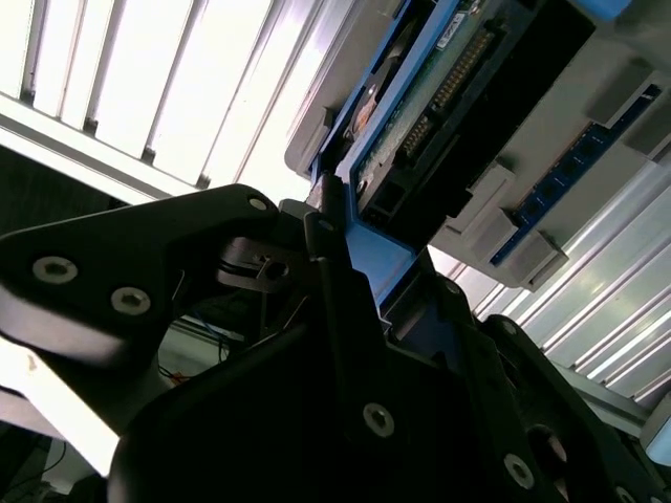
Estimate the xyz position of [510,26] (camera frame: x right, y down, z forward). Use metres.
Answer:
(0.042, -0.053, 0.098)

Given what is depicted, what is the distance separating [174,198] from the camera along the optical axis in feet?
0.313

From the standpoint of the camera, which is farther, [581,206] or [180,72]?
[581,206]

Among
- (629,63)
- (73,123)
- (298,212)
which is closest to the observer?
(298,212)

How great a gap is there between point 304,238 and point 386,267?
31 mm

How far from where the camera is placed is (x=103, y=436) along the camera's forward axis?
0.060 m

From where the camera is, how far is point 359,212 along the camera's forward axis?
0.127m

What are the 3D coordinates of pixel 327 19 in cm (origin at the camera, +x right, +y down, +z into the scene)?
(-0.4, -13.2, 23.7)

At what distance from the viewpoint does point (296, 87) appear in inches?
10.10

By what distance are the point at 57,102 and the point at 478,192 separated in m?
0.279

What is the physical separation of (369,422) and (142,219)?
2.35 inches

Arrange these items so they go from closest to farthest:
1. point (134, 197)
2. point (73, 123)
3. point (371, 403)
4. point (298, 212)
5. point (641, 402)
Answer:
point (371, 403) < point (298, 212) < point (73, 123) < point (134, 197) < point (641, 402)

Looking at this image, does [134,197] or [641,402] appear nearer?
[134,197]

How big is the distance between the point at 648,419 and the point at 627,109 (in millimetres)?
312

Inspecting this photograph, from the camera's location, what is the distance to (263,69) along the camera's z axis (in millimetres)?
252

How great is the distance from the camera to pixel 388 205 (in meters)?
0.123

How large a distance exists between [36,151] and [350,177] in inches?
9.94

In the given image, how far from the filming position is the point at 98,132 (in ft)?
0.901

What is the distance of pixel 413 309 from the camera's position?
12.7cm

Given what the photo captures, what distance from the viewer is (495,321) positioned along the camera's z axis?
0.120 metres

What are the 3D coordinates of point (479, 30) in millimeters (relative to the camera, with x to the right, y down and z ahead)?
(36, -54, 101)

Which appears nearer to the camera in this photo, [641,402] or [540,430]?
[540,430]

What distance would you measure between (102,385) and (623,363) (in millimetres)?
433
